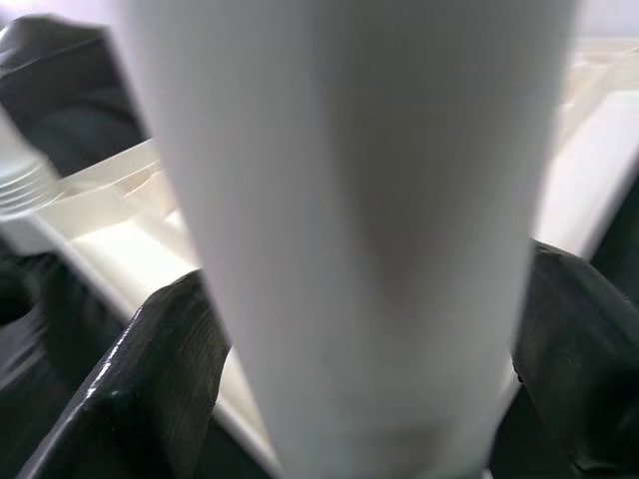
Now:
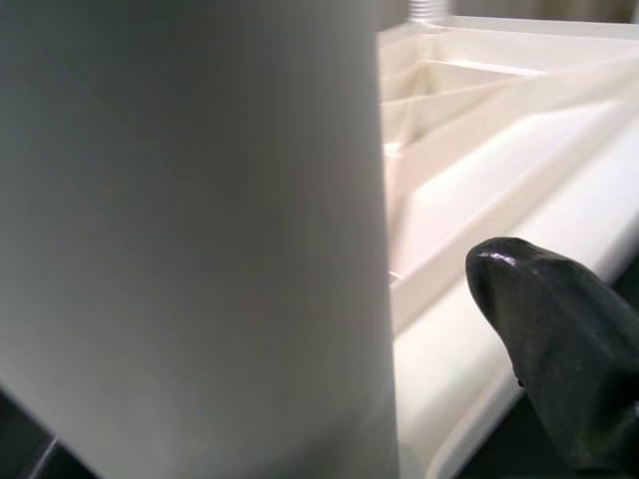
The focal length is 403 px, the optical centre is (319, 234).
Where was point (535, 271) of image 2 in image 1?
on the gripper
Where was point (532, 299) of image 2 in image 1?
on the gripper
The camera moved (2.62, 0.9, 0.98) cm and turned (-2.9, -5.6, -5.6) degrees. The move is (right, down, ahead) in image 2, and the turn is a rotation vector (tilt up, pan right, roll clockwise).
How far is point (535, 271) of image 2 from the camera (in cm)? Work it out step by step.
Same point in image 1: it moves with the camera, so can't triangulate
Depth ≈ 7.5 cm
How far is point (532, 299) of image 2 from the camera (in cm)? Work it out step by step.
Same point in image 1: it moves with the camera, so can't triangulate
Depth ≈ 7.4 cm
